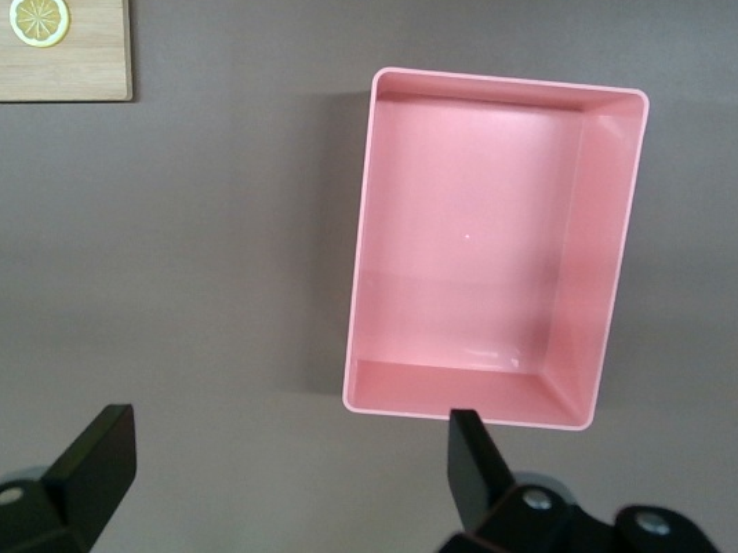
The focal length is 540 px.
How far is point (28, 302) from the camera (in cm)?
60.3
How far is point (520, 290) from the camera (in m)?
0.595
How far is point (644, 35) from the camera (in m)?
0.548
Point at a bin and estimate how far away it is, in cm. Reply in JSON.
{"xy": [508, 83], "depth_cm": 47.4}
